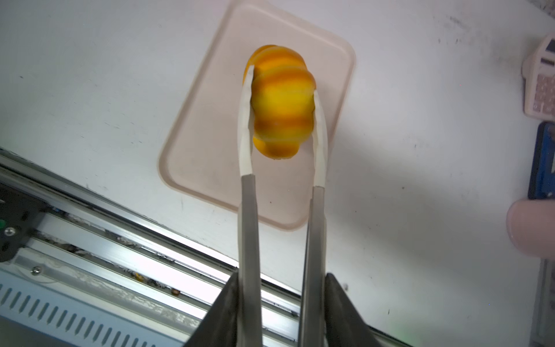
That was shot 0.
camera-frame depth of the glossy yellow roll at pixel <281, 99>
131mm

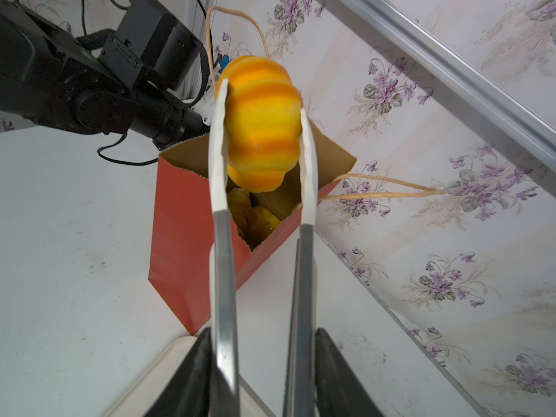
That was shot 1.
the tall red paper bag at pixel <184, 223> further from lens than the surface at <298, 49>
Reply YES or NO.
NO

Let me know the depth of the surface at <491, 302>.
492mm

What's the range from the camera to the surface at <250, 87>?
123mm

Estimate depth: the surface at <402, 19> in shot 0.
365mm

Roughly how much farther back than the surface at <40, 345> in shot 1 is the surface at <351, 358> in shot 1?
199mm

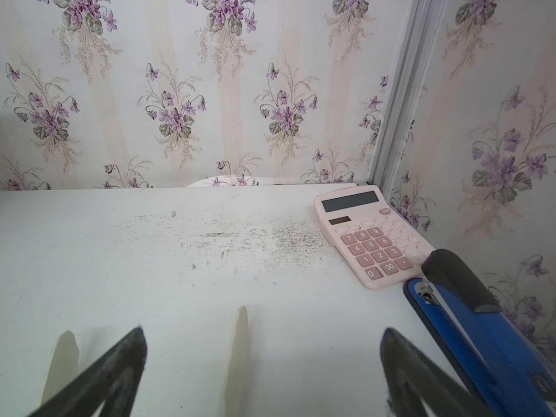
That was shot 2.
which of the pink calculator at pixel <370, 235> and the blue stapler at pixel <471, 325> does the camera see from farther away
the pink calculator

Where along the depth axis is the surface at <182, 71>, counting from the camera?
424mm

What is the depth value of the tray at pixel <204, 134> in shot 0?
283mm

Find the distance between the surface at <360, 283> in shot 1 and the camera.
589mm

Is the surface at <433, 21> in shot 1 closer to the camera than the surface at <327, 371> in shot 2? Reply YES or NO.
NO

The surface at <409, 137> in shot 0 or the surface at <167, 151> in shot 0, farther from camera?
the surface at <409, 137> in shot 0

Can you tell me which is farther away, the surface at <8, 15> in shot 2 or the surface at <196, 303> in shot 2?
the surface at <8, 15> in shot 2

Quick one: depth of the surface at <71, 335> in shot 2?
207mm

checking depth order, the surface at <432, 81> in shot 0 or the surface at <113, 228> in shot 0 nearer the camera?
the surface at <113, 228> in shot 0

